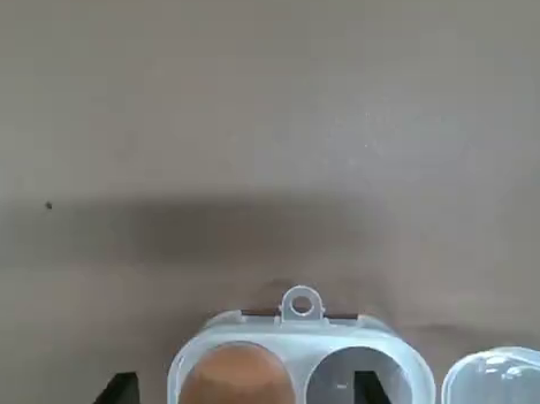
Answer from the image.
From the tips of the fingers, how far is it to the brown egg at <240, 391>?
Around 0.005 m
